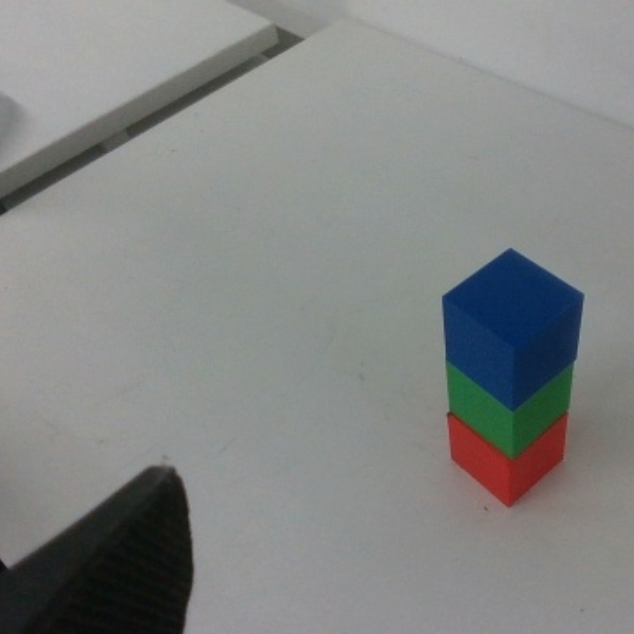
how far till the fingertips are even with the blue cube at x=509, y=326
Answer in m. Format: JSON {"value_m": 0.253}
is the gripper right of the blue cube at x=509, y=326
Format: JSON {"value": false}
